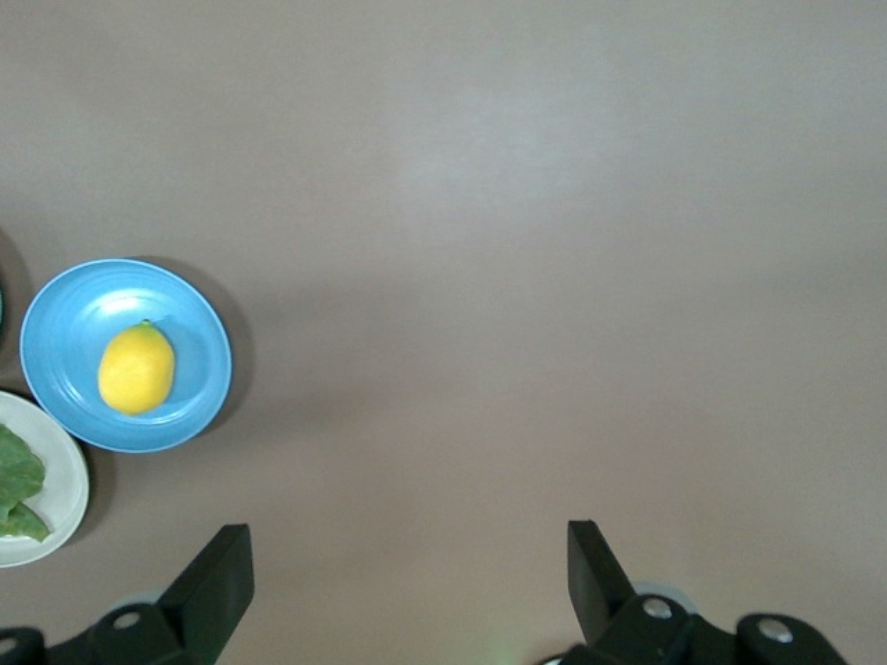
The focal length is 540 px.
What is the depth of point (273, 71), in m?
0.505
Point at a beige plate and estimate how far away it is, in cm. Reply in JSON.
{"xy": [67, 480], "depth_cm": 56.2}
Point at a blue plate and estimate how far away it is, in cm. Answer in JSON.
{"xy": [190, 345], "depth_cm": 55.1}
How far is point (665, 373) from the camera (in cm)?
60.1
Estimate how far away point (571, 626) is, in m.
0.669
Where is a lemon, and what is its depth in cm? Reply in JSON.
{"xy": [136, 370], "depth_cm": 49.3}
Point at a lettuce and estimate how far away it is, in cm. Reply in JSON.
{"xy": [15, 481], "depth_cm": 54.5}
